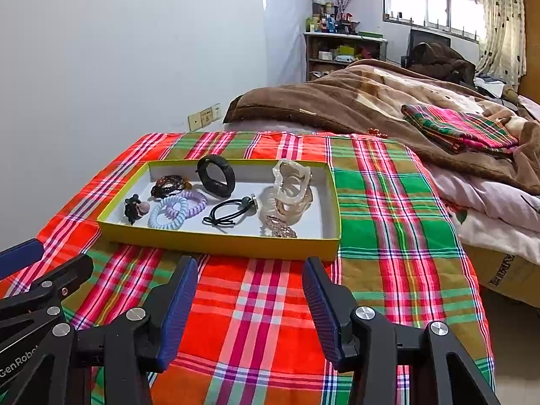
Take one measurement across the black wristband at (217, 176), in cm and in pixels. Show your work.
Physical size ≈ 6.1 cm
Edges: (207, 155), (227, 197)
Size in the image = √((227 − 207)² + (197 − 155)²) = 47 px
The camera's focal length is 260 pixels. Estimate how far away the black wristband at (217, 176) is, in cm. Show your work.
Distance from the camera = focal length × physical size / size in the image = 260 × 6.1 / 47 = 33.7 cm
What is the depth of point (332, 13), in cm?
203.5
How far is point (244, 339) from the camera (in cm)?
19.5
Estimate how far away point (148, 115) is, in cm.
108.6
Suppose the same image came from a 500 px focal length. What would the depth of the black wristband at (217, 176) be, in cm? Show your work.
Distance from the camera = focal length × physical size / size in the image = 500 × 6.1 / 47 = 64.9 cm
